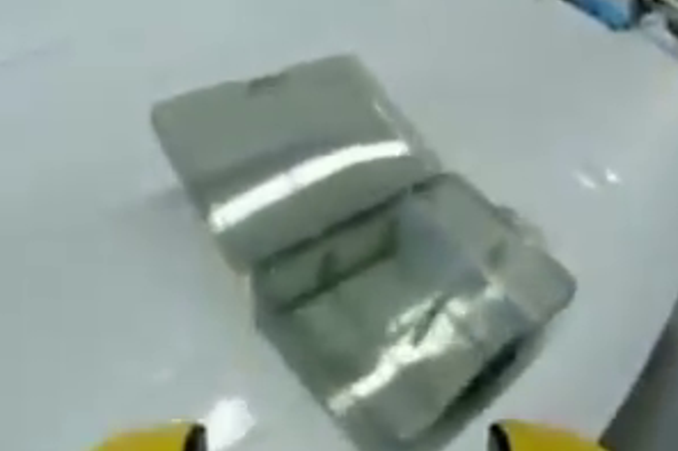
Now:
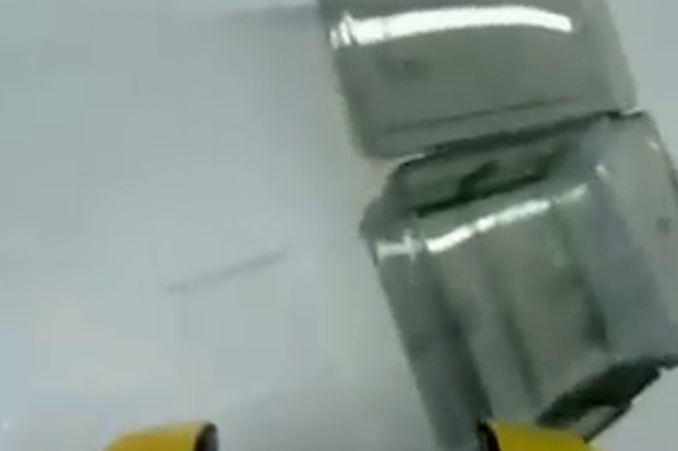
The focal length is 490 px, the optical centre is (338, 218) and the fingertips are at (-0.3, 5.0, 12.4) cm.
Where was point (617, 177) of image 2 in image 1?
[443, 227]
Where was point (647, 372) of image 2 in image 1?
[505, 356]
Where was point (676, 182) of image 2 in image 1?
[495, 211]
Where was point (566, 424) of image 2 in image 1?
[454, 415]
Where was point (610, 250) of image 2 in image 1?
[457, 281]
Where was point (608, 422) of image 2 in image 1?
[478, 401]
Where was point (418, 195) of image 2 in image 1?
[286, 290]
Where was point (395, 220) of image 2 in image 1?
[279, 315]
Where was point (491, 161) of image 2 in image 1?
[332, 247]
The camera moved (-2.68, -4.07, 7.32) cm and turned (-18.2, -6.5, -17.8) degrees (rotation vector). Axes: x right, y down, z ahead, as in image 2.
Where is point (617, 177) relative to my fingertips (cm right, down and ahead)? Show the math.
Match in image 1: (443, 227)
Lens distortion: too large to triangulate
Depth by eye ≈ 19.5 cm
Right of the camera ≈ 12.6 cm
Down from the camera ≈ -1.8 cm
Offset = (right, down, depth) - fingertips = (12.6, -1.8, 19.5) - (-0.3, 5.0, 12.4) = (12.9, -6.8, 7.1) cm
Would closing now pinch that exact spot? no
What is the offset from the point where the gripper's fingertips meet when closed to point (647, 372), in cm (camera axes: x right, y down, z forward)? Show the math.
Match in image 1: (505, 356)
Lens distortion: too large to triangulate
Depth by eye ≈ 17.0 cm
Right of the camera ≈ 13.1 cm
Down from the camera ≈ 6.5 cm
Offset = (right, down, depth) - fingertips = (13.1, 6.5, 17.0) - (-0.3, 5.0, 12.4) = (13.4, 1.5, 4.6) cm
Would closing now pinch that exact spot? no
